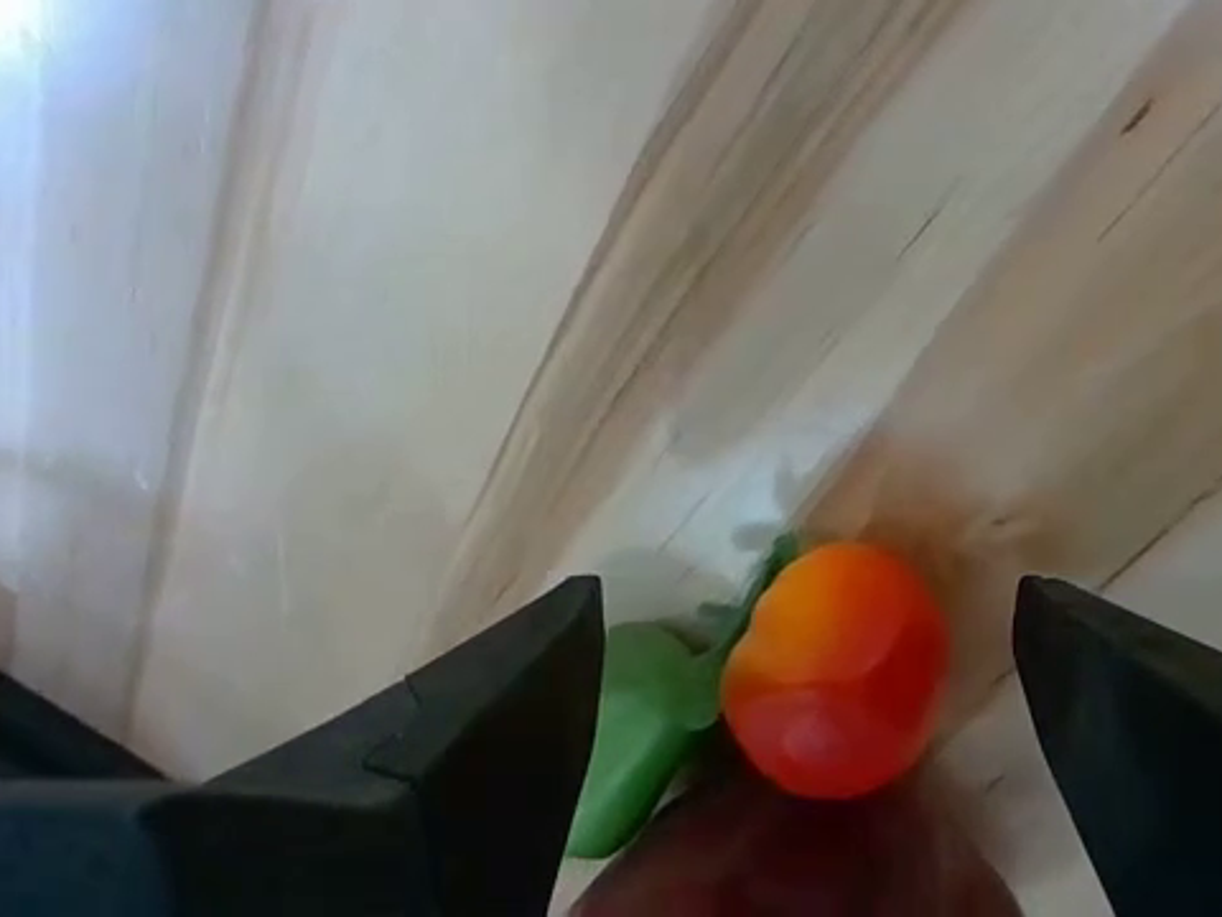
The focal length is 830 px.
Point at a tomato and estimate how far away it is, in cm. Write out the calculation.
Position in the image: (841, 658)
Edge pixels: (785, 786), (898, 558)
Apparent span = √((898 − 785)² + (786 − 558)²) = 254 px
Physical span ≈ 3.3 cm
Distance = focal length × physical span / apparent span = 830 × 3.3 / 254 = 10.8 cm
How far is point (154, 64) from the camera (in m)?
0.117
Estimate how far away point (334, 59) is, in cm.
11.0
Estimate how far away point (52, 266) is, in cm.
14.0
